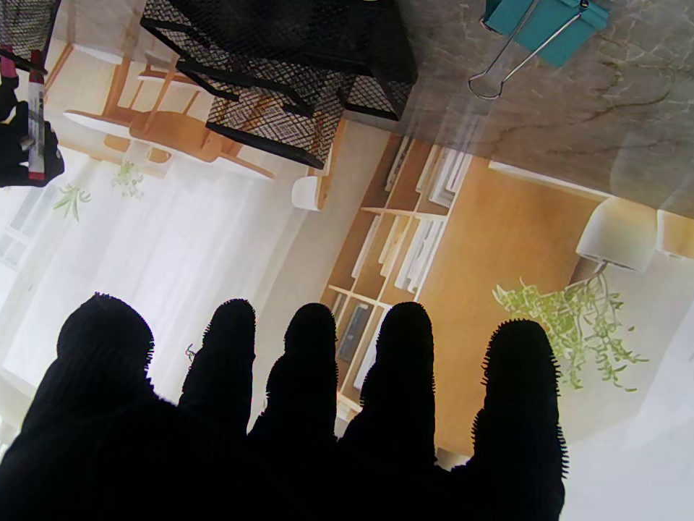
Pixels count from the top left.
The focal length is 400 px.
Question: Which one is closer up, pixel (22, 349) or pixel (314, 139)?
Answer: pixel (314, 139)

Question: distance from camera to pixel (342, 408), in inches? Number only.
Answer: 19.5

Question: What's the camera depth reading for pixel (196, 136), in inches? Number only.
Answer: 22.4

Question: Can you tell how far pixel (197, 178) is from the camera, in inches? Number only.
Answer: 21.9

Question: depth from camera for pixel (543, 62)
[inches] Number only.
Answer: 10.6

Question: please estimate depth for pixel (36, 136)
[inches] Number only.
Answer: 15.3

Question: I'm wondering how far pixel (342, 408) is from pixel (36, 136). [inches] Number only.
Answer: 18.6

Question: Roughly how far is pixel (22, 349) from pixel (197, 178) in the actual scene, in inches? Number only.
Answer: 14.8

